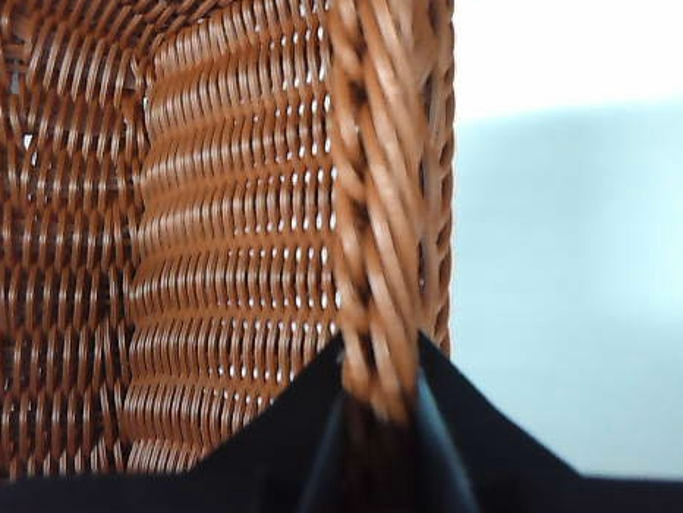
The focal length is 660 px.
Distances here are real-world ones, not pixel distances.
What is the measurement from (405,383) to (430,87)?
2.49 inches

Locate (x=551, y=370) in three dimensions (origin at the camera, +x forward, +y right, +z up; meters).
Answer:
(0.351, 0.112, -0.061)

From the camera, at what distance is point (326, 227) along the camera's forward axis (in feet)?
0.653

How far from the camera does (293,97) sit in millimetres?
216

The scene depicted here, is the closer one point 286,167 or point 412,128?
point 412,128

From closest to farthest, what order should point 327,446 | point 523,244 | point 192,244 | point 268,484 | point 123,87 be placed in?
point 268,484, point 327,446, point 192,244, point 123,87, point 523,244

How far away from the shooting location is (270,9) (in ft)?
0.747

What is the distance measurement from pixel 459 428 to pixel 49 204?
20.1 centimetres

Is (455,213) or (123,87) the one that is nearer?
(123,87)

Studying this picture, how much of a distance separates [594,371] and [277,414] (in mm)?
284

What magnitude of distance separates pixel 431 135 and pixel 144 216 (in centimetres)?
15.8

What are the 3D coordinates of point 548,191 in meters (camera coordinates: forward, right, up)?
(0.401, 0.128, 0.040)

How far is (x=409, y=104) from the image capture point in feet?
0.363

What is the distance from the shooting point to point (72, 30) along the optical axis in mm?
249

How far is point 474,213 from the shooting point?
0.418 metres

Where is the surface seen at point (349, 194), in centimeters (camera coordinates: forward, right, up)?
(11.1, 0.1, 1.1)

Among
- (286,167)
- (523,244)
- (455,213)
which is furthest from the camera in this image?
(455,213)

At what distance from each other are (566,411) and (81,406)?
0.751 feet

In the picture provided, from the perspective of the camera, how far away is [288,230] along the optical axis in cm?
20.8

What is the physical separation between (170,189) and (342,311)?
0.517 ft

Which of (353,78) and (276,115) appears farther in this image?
(276,115)

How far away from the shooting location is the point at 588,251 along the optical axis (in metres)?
0.372

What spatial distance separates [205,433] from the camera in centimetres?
21.9
